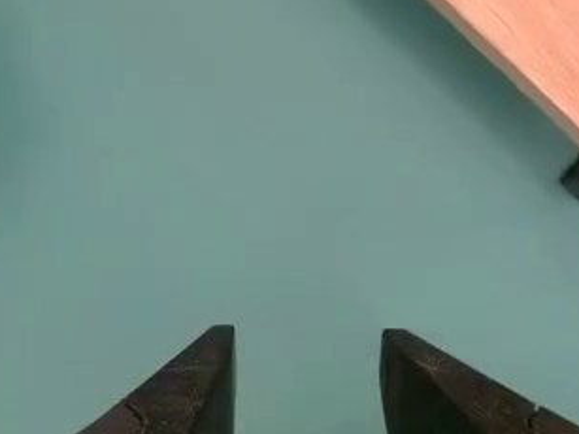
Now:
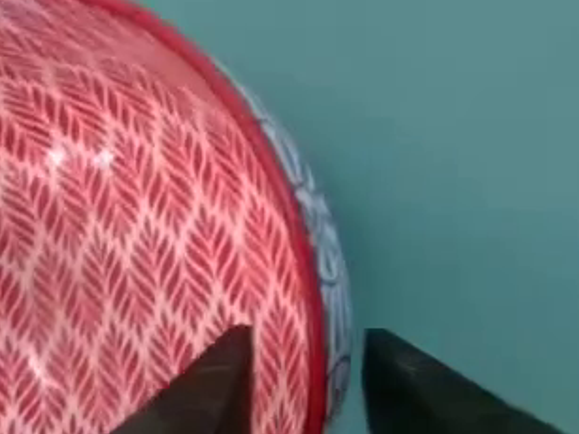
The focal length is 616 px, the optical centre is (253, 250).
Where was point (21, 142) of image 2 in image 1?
out of view
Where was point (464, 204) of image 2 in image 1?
[43, 52]
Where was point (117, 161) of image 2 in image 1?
out of view
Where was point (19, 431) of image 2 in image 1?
out of view
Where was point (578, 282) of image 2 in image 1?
[89, 101]
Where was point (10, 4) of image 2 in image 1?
out of view
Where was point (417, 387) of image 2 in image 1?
on the gripper
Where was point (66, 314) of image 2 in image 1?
out of view
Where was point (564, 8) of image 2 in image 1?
out of view
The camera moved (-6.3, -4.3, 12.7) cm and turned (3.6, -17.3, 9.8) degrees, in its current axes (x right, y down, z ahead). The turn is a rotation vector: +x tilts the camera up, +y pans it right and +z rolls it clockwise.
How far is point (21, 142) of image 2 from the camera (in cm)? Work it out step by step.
Match in image 1: out of view, so can't triangulate
Estimated depth: about 14.7 cm
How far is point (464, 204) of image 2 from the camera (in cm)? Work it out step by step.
Match in image 1: (43, 52)
Lens distortion: small
Without the rotation = (43, 52) rotated by (-3.6, 17.3, -9.8) degrees = (213, 125)
Shift in x = 213 - 464 = -251 px
Pixels from centre = 213 - 253 = -40 px
Depth = (focal length * move right - pixels from centre * move ahead) / shift = (616 * (-6.3) - (-40) * 12.7) / (-251) = (-3880.8 - (-508)) / (-251) = -3372.8 / (-251) = 13.4 cm
